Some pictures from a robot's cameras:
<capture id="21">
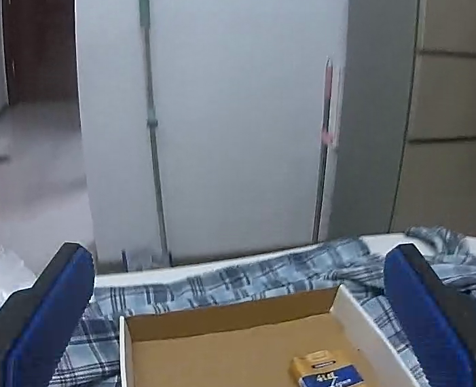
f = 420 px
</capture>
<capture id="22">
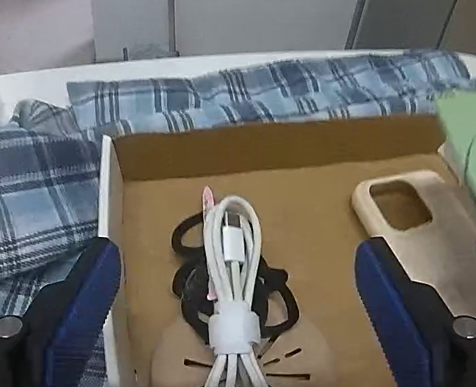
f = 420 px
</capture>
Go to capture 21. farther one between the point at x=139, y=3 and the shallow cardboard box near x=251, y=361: The point at x=139, y=3
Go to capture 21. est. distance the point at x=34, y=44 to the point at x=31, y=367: 414.9cm
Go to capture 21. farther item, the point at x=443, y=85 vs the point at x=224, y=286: The point at x=443, y=85
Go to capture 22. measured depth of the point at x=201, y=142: 23.0cm
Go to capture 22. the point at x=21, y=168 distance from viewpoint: 20.5cm
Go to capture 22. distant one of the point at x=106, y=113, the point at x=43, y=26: The point at x=43, y=26
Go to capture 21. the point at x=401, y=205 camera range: 117.6cm
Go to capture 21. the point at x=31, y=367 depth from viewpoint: 7.8cm
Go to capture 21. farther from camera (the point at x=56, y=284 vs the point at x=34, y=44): The point at x=34, y=44
